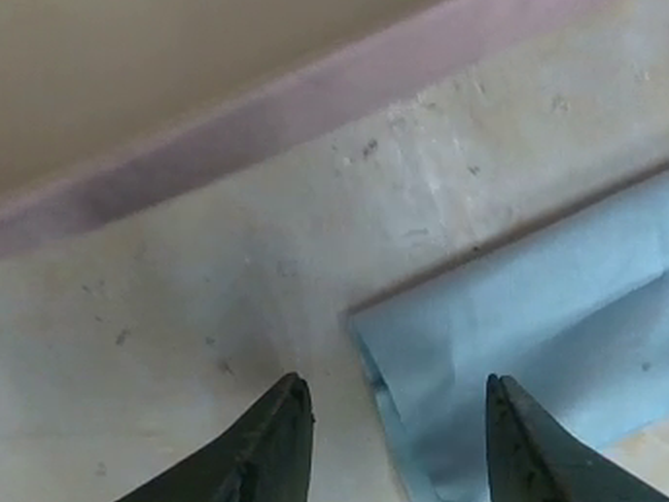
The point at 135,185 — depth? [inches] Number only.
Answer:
3.6
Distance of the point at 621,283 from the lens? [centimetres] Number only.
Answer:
16.2
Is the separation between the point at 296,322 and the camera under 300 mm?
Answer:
yes
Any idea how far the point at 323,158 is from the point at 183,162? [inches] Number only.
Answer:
2.3
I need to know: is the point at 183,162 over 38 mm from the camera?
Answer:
yes
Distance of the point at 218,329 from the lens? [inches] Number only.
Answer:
5.8
